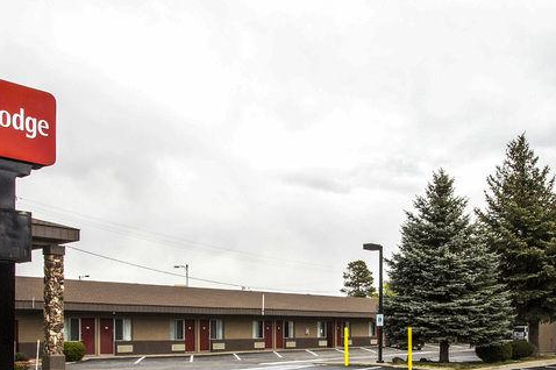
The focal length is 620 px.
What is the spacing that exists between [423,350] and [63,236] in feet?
103

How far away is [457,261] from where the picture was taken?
92.4ft

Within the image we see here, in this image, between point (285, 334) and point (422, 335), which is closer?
point (422, 335)

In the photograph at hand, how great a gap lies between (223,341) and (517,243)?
71.9 feet

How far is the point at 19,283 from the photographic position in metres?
35.1

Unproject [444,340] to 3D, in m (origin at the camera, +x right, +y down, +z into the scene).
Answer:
(7.56, 7.08, 27.50)

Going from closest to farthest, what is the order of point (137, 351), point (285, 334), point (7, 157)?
point (7, 157) < point (137, 351) < point (285, 334)

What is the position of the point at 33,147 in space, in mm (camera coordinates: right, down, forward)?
(-7763, -1128, 19819)

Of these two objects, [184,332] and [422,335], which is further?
[184,332]

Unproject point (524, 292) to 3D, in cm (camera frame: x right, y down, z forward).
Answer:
(1394, 618, 3478)

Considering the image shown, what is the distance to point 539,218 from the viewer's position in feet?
117

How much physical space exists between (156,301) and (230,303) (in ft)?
21.4

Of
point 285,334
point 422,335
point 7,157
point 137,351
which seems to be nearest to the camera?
point 7,157

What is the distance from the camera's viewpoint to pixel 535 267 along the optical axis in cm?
3514

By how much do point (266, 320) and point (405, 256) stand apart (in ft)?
71.7

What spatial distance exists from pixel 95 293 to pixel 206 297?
8651 millimetres

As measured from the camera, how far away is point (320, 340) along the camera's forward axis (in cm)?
5281

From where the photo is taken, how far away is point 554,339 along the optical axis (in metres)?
44.6

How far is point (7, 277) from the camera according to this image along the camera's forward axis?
18698 mm

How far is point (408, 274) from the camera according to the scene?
94.7 feet

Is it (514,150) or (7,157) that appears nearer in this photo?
(7,157)

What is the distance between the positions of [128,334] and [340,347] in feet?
68.3

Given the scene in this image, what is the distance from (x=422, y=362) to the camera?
29092 mm
